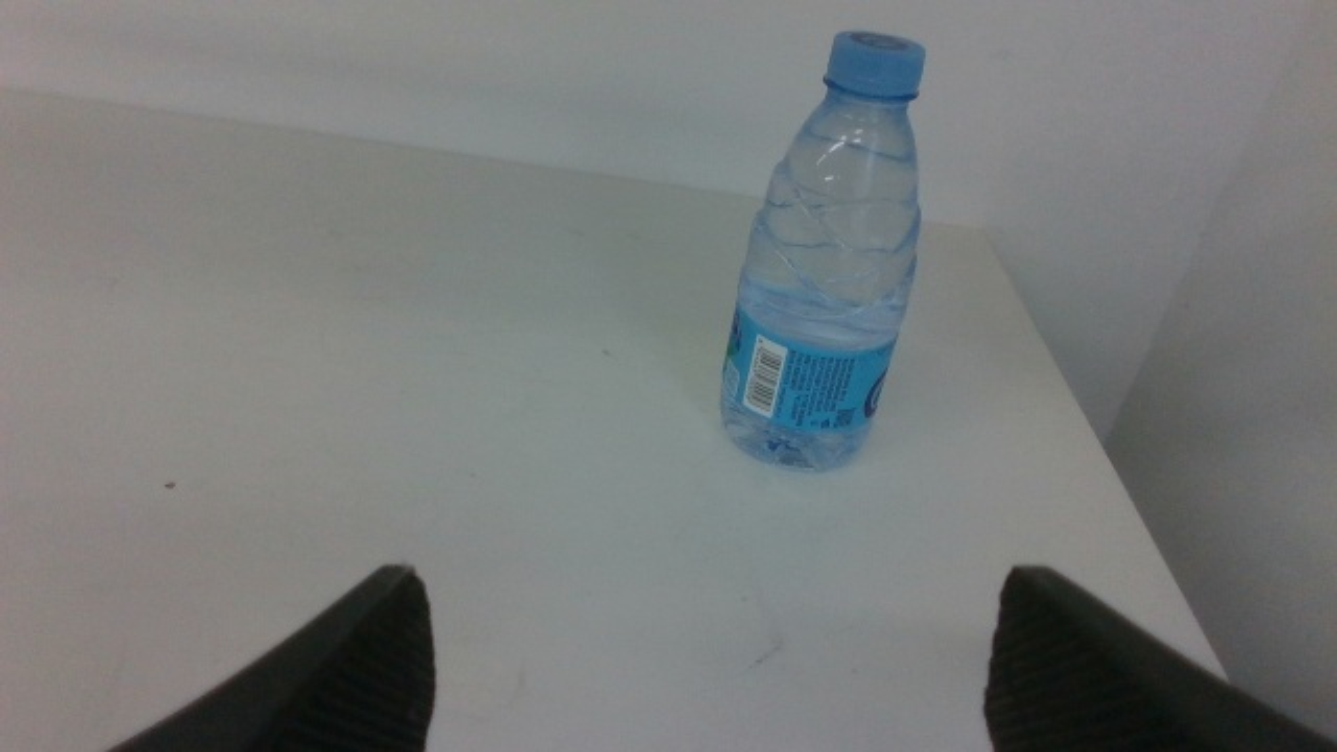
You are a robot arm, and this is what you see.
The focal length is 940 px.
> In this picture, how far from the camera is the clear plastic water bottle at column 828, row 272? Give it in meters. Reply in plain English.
0.344 m, roughly.
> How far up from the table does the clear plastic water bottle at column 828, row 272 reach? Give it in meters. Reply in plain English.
I'd say 0.168 m.
